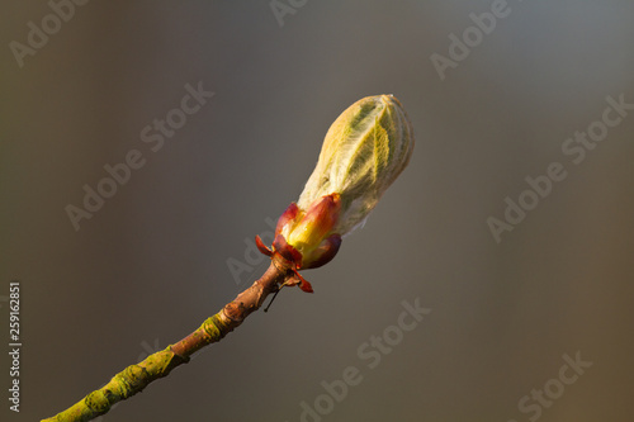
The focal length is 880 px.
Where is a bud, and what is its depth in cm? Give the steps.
Location: (345, 181)
Edge pixels: (292, 260), (398, 103)
Size in the image = √((398 − 292)² + (260 − 103)²) = 189 px
Actual size ≈ 3.6 cm
Distance = focal length × actual size ÷ size in the image = 880 × 3.6 ÷ 189 = 16.8 cm
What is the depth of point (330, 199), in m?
0.168
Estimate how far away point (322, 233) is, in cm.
16.4
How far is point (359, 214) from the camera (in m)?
0.172
